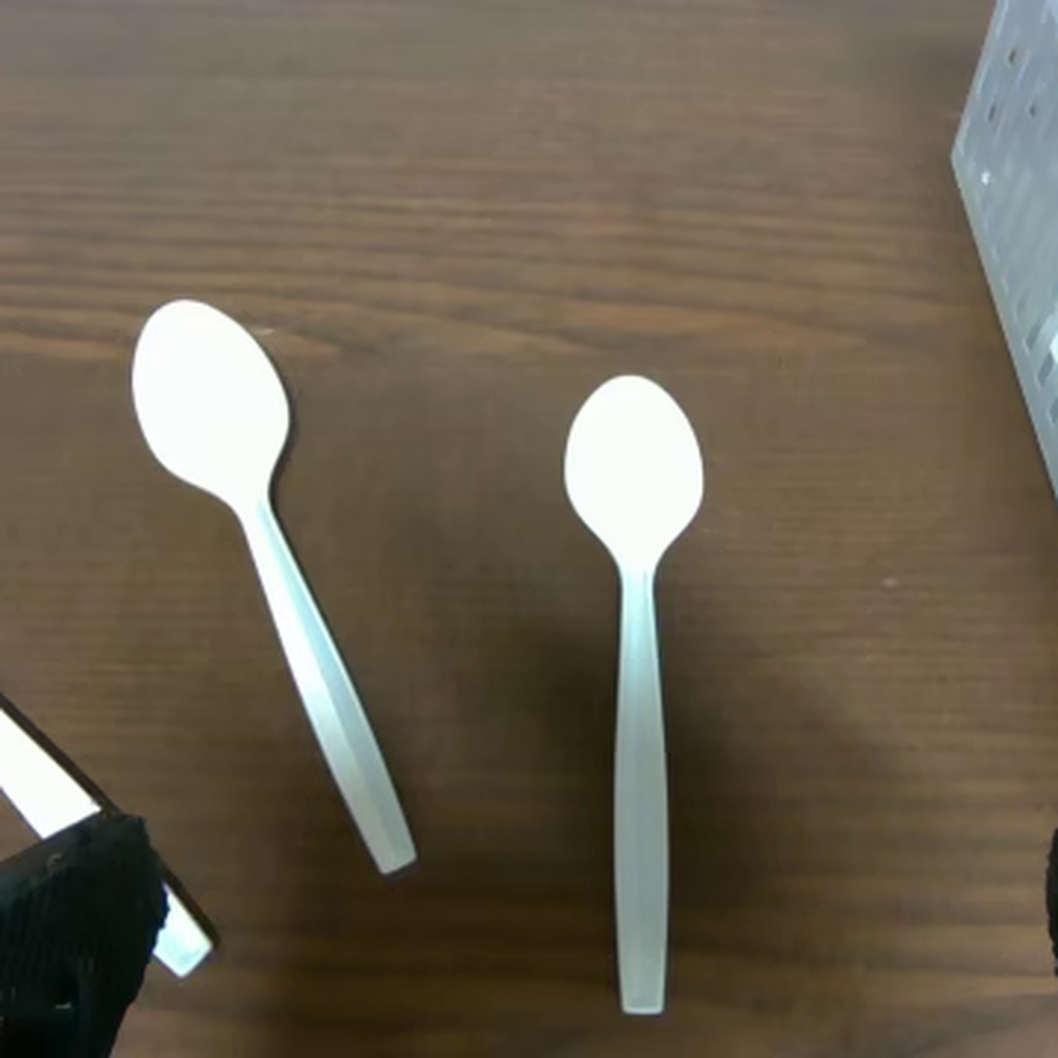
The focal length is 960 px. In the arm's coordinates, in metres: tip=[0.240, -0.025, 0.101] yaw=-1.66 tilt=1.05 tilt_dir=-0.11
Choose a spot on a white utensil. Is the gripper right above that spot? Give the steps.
White utensil: at (210, 395)
Going straight down, the gripper lands at: (557, 1020)
Offset right in the image ≈ -0.101 m
Offset up in the image ≈ 0.152 m
Image right, in the arm's axes = (cos(yaw), sin(yaw)) = (cos(-1.66), sin(-1.66)) = (-0.089, -0.996)
Image up, in the arm's axes = (-sin(yaw), cos(yaw)) = (0.996, -0.089)
Move = offset right × image right + offset up × image up = -0.101 × (-0.089, -0.996) + 0.152 × (0.996, -0.089) = (0.160, 0.087) m
Target = tip + move = (0.240, -0.025) + (0.160, 0.087) = (0.400, 0.062) m
Length of the move = √(0.160² + 0.087²) = 0.182 m
Lined up (within 0.02 m)? 0.182 ≥ 0.02, so no
